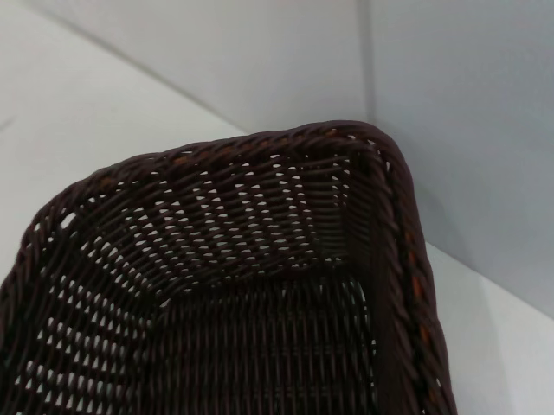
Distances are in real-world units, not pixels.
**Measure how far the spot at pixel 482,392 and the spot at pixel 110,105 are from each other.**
0.402 m

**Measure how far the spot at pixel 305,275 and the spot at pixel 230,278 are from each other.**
0.056 m

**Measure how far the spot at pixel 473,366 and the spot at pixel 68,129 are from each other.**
0.397 m

